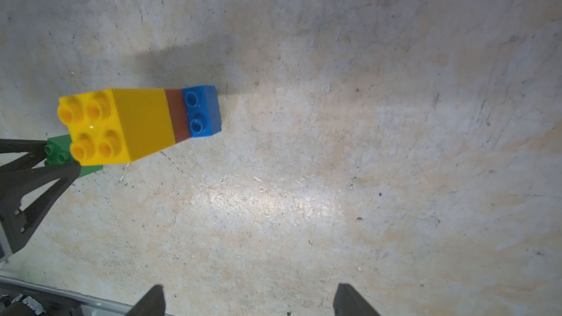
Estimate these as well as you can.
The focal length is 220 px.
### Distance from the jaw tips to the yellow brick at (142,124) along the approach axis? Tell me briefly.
Still 4.6 centimetres.

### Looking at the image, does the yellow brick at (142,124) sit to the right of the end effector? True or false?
false

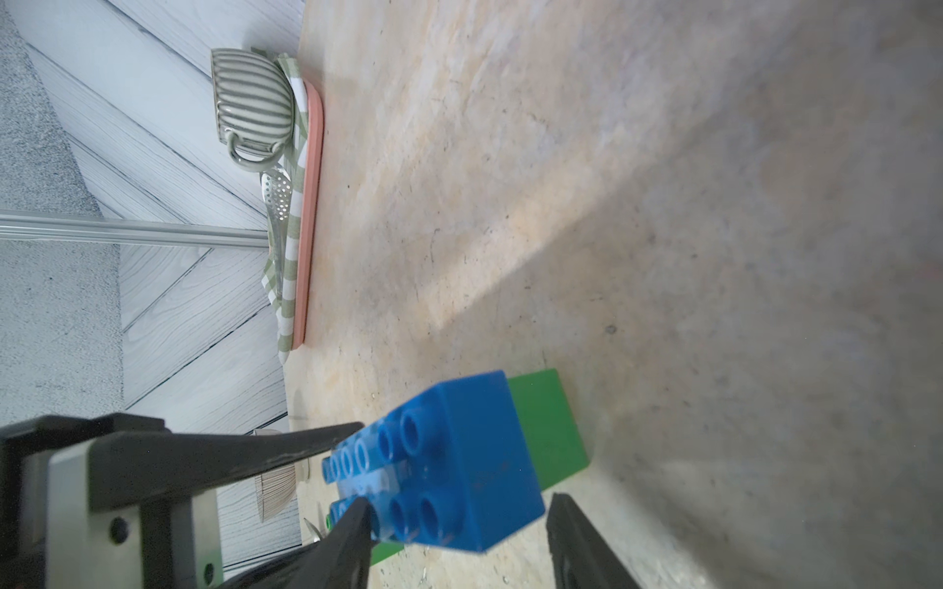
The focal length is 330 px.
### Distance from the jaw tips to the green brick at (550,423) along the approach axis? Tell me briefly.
Still 1.5 centimetres.

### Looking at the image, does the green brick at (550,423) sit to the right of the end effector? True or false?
true

